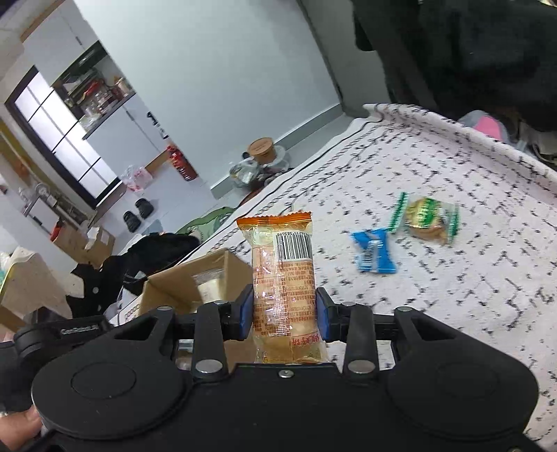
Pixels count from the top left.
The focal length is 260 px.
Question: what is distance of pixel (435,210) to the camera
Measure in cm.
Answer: 26.8cm

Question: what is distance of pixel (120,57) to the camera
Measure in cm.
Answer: 79.4cm

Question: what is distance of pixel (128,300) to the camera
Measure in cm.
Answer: 95.9cm

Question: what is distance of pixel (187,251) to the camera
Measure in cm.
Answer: 108.8cm

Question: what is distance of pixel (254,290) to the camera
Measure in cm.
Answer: 12.9cm

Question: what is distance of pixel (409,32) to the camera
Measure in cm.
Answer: 28.3cm

